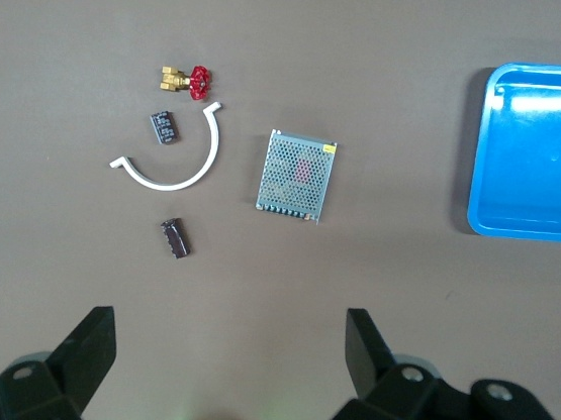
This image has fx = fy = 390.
Q: If the photo were rotated 90 degrees counterclockwise, would the perforated metal power supply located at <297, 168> appear below or above the white curved plastic clip?
A: above
Q: Which direction, right or left, is a sideways-moving arm going if it passes over the perforated metal power supply before the white curved plastic clip?
A: left
Q: Is it false that the blue tray located at <522, 197> sits left of the photo's centre?
A: yes
